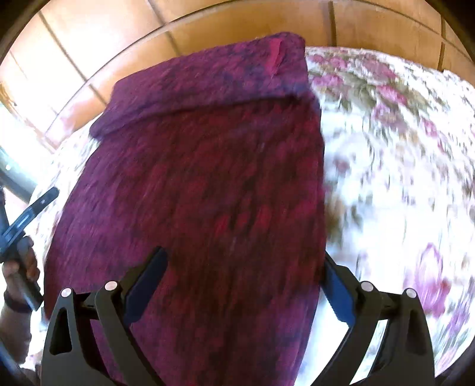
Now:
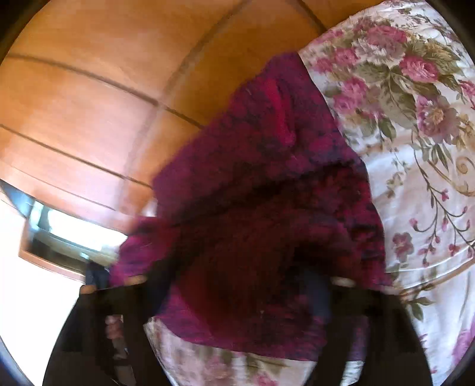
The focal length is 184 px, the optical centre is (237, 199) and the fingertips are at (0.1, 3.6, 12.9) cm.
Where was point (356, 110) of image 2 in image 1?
[327, 87]
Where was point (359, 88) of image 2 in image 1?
[336, 80]
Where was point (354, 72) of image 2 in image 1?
[339, 72]
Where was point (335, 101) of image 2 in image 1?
[314, 78]
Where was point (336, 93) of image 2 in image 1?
[317, 75]
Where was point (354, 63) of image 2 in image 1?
[342, 68]
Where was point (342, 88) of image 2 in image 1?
[323, 75]
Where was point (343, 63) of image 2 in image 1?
[333, 64]
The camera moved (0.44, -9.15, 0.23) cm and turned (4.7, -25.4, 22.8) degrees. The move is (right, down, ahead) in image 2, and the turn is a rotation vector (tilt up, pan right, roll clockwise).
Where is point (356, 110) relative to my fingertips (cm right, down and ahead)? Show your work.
Match in image 1: (327, 87)
Lens distortion: too large to triangulate
Depth ≈ 14.1 cm
Right of the camera ≈ 12.2 cm
Down from the camera ≈ -9.1 cm
Offset = (right, down, depth) - fingertips = (12.2, -9.1, 14.1) - (0.1, 3.6, 12.9) = (12.1, -12.7, 1.2) cm
Between the fingers? no
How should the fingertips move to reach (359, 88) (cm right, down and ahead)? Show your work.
Match in image 1: (336, 80)
Lens distortion: too large to triangulate
Depth ≈ 14.1 cm
Right of the camera ≈ 13.5 cm
Down from the camera ≈ -12.3 cm
Offset = (right, down, depth) - fingertips = (13.5, -12.3, 14.1) - (0.1, 3.6, 12.9) = (13.4, -15.9, 1.2) cm
Between the fingers? no
